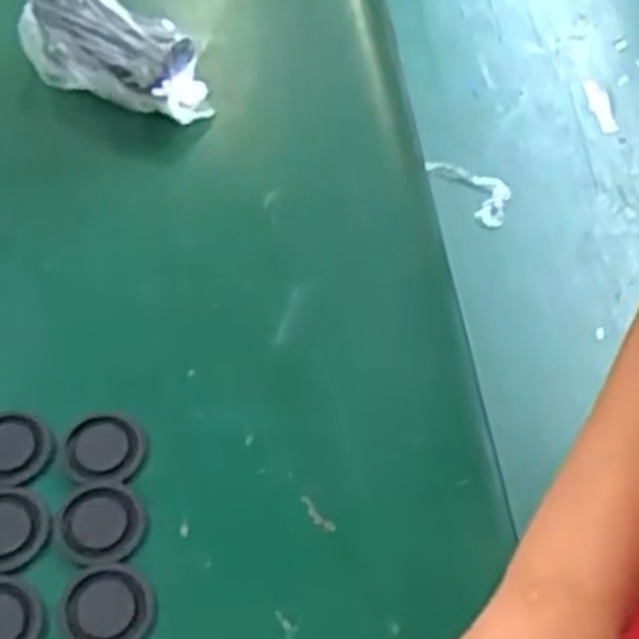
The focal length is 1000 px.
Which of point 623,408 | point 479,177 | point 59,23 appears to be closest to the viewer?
point 623,408

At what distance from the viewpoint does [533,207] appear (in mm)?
1690

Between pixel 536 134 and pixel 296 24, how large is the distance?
1.08 meters

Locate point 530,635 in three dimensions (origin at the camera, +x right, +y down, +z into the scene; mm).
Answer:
(71, 107, 342)

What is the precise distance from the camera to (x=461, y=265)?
5.252 feet

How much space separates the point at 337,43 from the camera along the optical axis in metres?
0.76

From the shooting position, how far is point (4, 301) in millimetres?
593

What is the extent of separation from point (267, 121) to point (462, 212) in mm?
1005

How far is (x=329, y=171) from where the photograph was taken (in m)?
0.68

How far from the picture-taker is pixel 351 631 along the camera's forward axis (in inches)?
19.34

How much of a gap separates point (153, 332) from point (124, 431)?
0.07 metres

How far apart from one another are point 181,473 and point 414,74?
4.716 ft

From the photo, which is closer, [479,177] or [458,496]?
[458,496]

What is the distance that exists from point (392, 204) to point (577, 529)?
0.36 m

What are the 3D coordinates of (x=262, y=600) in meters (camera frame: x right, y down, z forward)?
(-0.029, 0.141, 0.498)

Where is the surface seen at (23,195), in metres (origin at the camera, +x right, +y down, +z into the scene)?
(-0.195, -0.082, 0.648)

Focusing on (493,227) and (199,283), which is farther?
(493,227)

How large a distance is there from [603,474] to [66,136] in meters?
0.47

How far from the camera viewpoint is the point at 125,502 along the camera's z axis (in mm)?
521

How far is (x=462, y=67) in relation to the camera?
6.104 ft

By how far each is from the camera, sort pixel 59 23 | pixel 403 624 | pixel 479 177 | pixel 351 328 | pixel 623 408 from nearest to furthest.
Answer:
pixel 623 408 → pixel 403 624 → pixel 351 328 → pixel 59 23 → pixel 479 177

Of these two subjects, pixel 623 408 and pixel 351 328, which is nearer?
pixel 623 408

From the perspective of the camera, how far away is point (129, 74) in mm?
681
